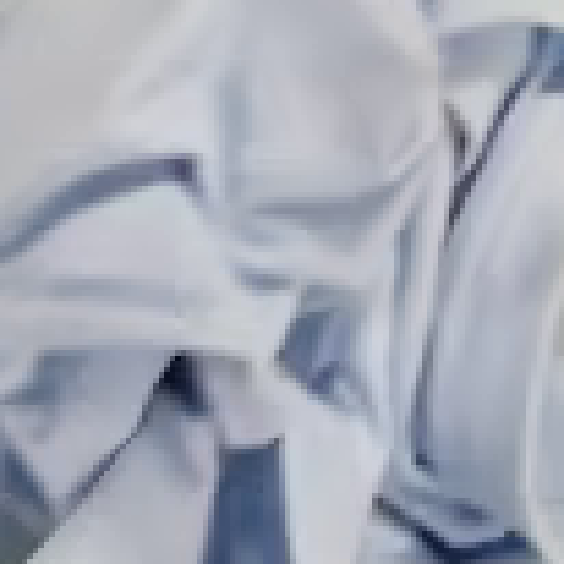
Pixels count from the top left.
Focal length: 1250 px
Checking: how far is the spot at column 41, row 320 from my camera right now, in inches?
9.9

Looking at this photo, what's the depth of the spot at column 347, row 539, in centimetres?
25.6

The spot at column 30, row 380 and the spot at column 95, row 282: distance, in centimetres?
2.4

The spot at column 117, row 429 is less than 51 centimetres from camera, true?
yes

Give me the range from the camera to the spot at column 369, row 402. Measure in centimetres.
27.3

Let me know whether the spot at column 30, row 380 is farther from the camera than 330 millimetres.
no

